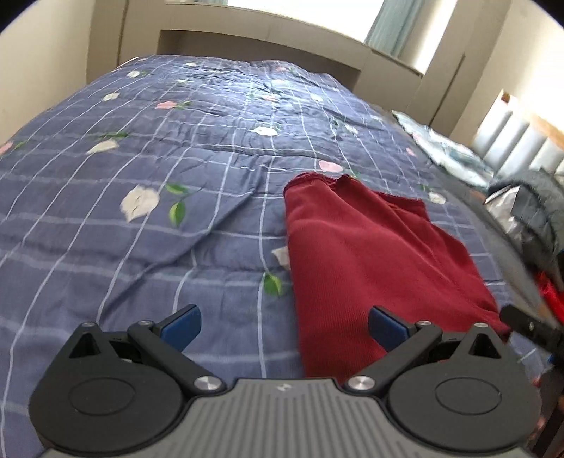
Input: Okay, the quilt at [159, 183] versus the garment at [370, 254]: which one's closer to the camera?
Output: the garment
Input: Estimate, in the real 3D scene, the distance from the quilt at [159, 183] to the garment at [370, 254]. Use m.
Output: 0.243 m
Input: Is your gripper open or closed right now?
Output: It looks open.
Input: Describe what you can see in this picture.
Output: A dark red garment lies on a bed with a dark blue, leaf-patterned quilted cover, with black gripper fingers in the foreground and more fabric items off to the right.
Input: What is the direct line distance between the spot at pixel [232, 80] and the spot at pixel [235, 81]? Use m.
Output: 0.022 m
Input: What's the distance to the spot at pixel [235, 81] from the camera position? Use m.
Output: 0.706 m
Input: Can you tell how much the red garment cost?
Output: No, I can't tell its price.
